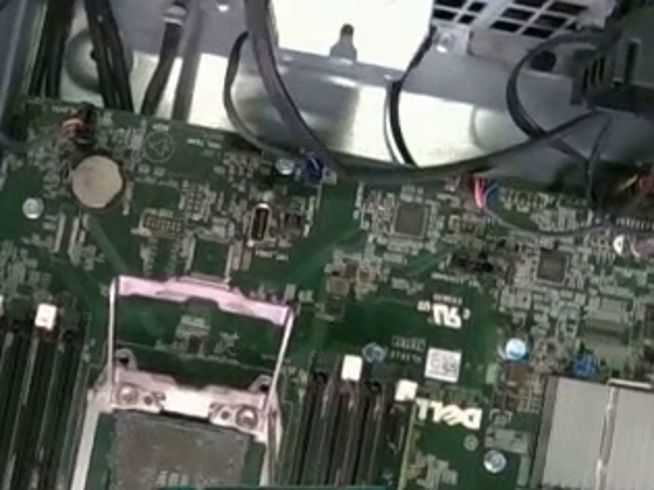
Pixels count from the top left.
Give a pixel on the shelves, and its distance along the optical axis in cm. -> not visible
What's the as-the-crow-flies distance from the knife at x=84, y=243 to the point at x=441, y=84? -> not visible
